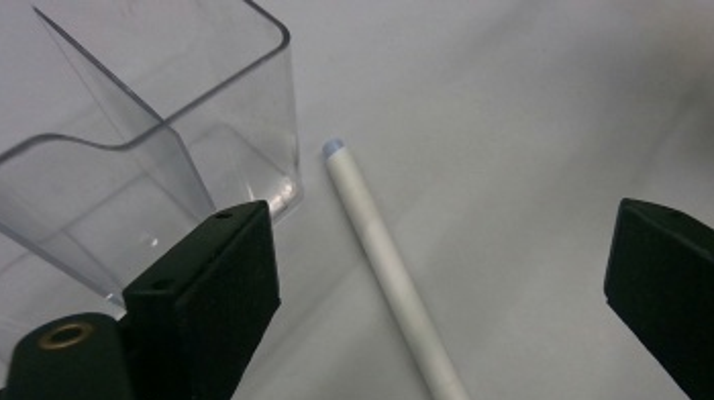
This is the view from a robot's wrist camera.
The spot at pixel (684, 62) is 0.0 centimeters above the table.
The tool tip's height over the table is 7.7 centimeters.
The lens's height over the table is 18.0 centimeters.
